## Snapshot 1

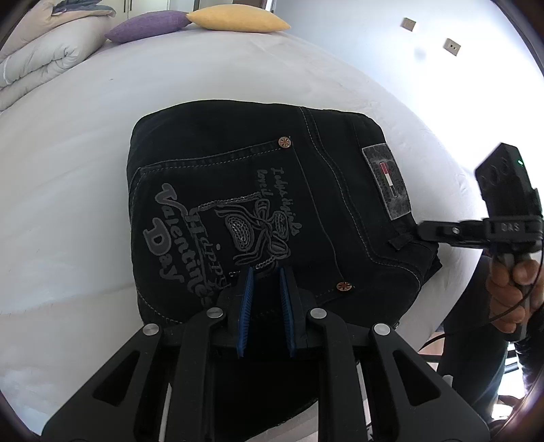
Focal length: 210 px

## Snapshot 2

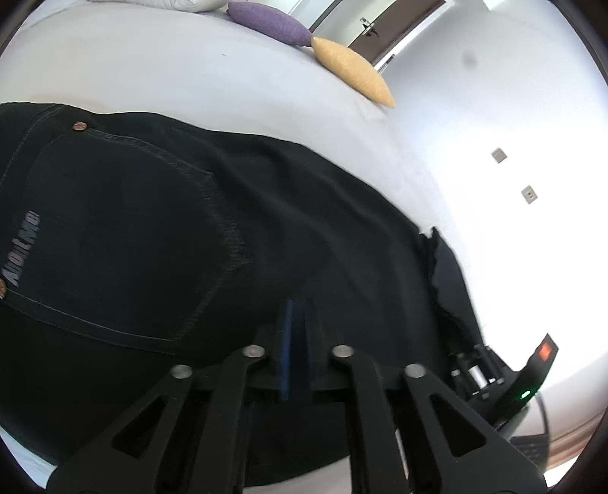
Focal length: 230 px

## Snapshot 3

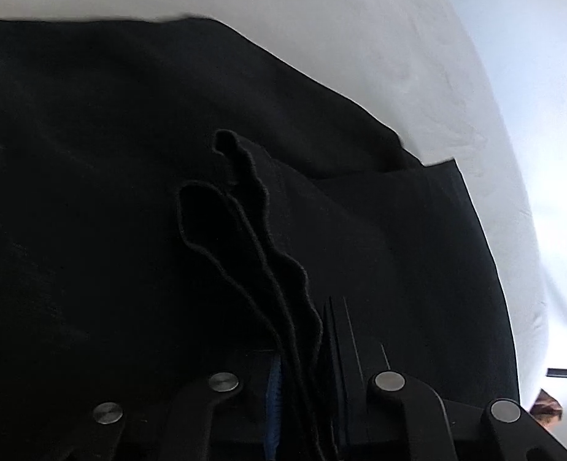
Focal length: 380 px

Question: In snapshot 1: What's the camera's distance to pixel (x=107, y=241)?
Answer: 19cm.

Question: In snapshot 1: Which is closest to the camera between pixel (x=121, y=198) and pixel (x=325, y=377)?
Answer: Pixel (x=325, y=377).

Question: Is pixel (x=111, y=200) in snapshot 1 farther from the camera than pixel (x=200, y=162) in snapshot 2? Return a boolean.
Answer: True

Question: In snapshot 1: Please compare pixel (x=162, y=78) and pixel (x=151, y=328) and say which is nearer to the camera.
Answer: Pixel (x=151, y=328).

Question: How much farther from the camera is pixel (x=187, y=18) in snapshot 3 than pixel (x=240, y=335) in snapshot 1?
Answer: 11cm.

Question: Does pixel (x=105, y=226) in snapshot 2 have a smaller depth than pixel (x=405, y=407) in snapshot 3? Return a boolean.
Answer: False

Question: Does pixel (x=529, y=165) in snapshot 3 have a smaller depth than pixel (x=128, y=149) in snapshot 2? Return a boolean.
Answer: False

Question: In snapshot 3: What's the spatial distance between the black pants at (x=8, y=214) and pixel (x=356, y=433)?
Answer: 12cm.

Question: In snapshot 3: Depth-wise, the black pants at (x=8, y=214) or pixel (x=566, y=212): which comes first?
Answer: The black pants at (x=8, y=214).

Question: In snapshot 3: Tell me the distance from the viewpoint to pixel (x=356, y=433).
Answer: 7cm.

